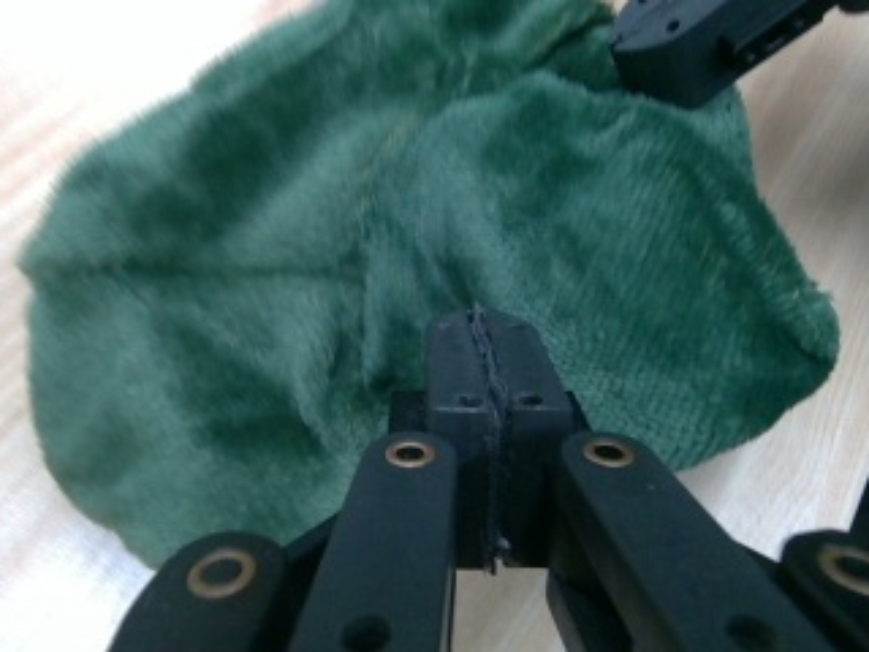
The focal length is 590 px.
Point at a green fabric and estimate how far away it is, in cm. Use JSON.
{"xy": [405, 169], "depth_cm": 13.7}
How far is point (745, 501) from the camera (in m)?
0.156
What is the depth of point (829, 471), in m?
0.161
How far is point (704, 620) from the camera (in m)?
0.048
